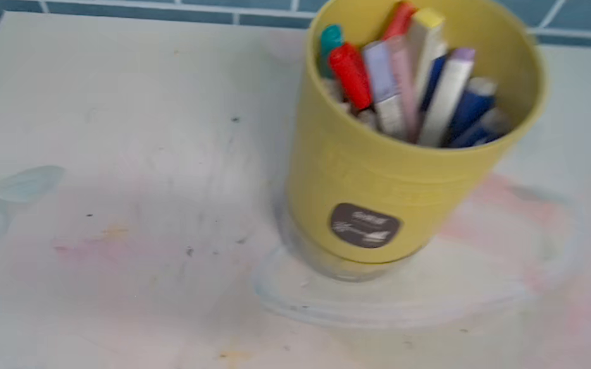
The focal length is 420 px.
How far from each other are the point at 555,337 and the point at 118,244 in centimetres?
33.4

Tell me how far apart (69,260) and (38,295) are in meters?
0.034

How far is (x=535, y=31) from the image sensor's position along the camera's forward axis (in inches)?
19.45

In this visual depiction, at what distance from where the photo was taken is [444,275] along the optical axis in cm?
34.5

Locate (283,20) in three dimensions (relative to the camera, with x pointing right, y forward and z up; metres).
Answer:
(-0.019, 0.485, 0.163)

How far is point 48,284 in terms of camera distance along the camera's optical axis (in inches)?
11.84

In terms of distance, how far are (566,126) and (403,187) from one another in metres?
0.295

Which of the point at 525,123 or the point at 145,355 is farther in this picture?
the point at 145,355

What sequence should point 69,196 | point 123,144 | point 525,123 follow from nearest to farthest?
point 525,123, point 69,196, point 123,144

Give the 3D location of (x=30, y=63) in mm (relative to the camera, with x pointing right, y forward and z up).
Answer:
(-277, 419, 118)

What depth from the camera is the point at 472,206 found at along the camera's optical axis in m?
0.381

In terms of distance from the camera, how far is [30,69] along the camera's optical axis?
1.357ft

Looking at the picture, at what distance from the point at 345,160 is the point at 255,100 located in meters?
0.218

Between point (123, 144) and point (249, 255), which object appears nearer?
point (249, 255)

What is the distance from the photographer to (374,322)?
317 mm

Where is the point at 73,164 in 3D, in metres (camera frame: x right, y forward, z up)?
(-0.201, 0.360, 0.017)

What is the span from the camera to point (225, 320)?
30.3cm

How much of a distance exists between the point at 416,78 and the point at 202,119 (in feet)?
0.670

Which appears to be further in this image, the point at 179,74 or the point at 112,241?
the point at 179,74

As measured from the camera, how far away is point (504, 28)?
25.1 cm

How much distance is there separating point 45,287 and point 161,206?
10.9 centimetres

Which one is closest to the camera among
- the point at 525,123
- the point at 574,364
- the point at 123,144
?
the point at 525,123

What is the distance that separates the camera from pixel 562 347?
0.328 m
